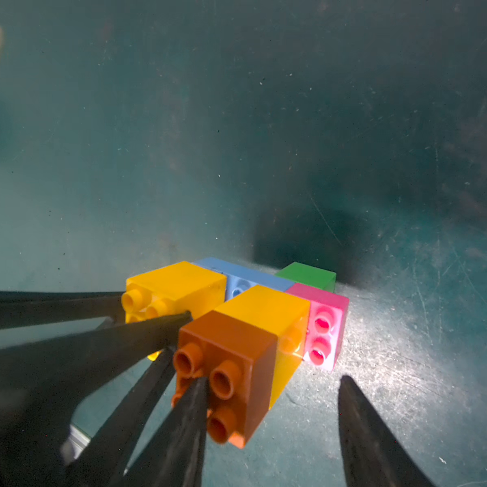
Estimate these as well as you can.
Operator: Is the orange brick at pixel <228, 358> less than 1 centimeter away from the gripper tips or not?
Robot: No.
